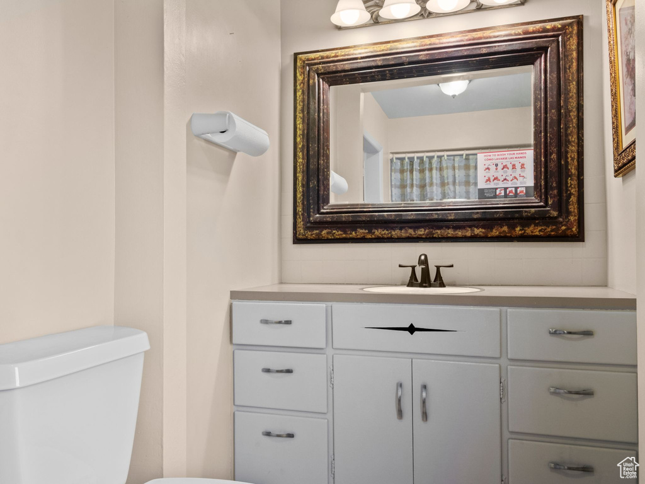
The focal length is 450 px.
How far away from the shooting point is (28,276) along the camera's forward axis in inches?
41.4

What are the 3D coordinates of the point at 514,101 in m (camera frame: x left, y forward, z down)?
(-0.83, 1.94, -0.61)

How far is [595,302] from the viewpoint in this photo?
54.4 inches

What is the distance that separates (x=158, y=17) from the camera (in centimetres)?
128

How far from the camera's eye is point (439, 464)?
149cm

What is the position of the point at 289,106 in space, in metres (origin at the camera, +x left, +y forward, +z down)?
(0.16, 2.23, -0.67)

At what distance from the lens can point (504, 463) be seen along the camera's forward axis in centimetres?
145

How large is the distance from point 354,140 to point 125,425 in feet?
5.08

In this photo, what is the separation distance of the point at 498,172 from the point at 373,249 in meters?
0.64

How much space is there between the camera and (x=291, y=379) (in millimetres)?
1639

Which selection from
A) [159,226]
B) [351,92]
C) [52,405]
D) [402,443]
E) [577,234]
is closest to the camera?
[52,405]

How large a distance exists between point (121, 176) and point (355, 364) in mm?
982

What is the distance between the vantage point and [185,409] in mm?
1399

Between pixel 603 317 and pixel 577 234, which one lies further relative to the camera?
pixel 577 234

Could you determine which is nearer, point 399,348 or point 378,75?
point 399,348

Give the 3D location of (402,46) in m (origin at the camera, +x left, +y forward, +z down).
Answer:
(-0.37, 2.05, -0.90)

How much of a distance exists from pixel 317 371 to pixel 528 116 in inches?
54.4

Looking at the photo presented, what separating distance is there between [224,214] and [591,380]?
4.38 ft

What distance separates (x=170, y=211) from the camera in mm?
1304

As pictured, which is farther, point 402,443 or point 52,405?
point 402,443

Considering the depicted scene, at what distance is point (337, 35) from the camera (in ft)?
7.13

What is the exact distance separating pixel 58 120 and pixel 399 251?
4.66 ft

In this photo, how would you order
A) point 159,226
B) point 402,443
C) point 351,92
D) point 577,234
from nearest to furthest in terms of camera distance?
1. point 159,226
2. point 402,443
3. point 577,234
4. point 351,92
